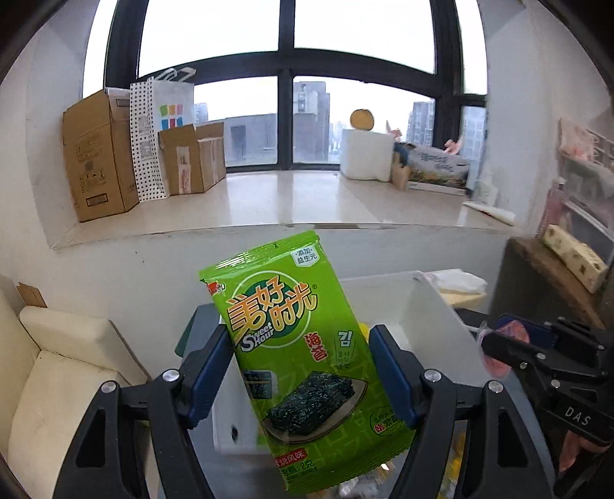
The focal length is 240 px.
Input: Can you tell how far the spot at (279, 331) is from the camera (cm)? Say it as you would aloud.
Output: eleven centimetres
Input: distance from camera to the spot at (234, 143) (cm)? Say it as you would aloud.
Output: eighty-four centimetres
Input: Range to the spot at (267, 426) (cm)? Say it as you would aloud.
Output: nine centimetres
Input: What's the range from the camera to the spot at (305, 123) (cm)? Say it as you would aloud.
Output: eighty-three centimetres
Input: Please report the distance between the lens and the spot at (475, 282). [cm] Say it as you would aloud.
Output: thirty-four centimetres
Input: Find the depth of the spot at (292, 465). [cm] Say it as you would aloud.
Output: nine centimetres
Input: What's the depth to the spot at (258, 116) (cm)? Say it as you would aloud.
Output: seventy-nine centimetres
